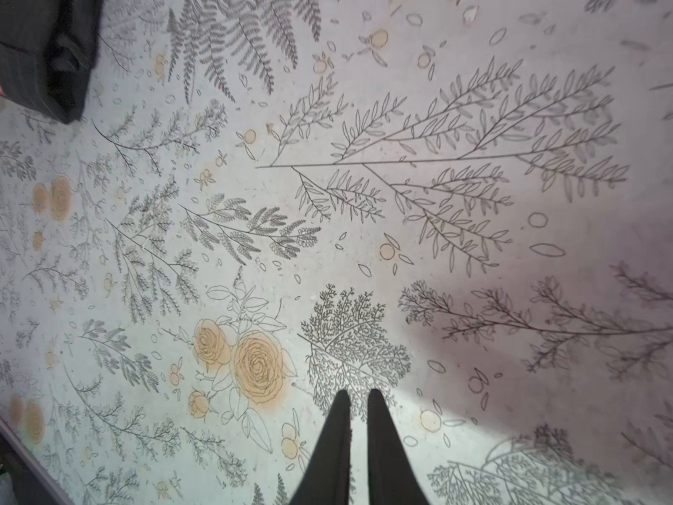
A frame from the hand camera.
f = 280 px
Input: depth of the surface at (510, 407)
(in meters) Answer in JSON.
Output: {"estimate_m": 0.110}
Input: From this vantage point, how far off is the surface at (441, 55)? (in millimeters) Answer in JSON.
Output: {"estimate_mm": 123}
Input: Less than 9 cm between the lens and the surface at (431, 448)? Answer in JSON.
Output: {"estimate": false}
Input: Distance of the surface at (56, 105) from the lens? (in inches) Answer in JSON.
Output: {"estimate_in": 10.4}
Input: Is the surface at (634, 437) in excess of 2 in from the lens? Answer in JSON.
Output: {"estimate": true}
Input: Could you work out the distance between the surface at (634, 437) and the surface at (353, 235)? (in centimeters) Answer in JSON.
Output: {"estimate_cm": 12.8}
